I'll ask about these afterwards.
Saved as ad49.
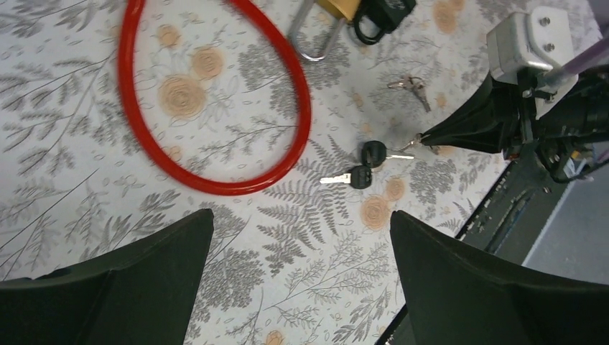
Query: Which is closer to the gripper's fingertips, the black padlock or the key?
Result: the key
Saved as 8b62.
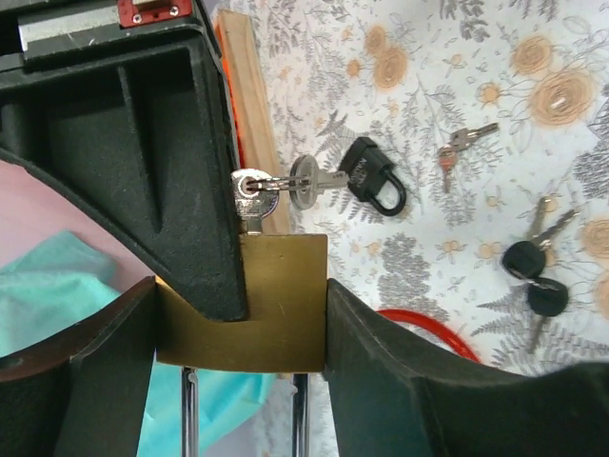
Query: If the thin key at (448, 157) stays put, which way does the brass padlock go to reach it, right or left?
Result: right
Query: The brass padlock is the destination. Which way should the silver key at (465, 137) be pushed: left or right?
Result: left
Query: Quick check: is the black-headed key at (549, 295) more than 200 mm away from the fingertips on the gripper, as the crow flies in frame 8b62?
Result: yep
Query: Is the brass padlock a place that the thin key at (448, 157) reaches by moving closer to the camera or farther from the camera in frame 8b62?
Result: closer
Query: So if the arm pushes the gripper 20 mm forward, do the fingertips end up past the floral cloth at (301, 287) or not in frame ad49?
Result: nope
